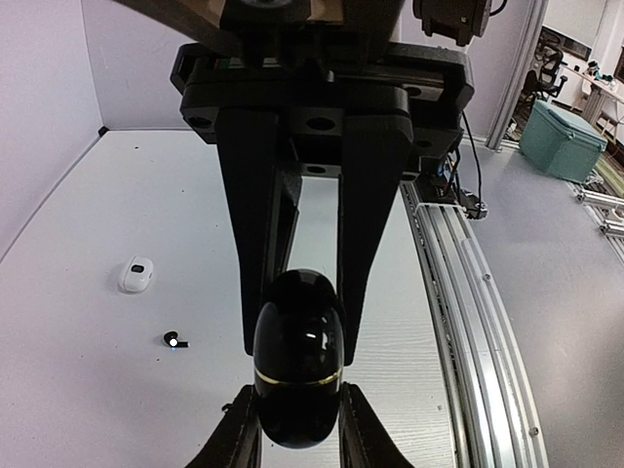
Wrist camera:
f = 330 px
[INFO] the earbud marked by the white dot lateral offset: Left: 15.5 cm.
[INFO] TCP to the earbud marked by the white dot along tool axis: 20.5 cm.
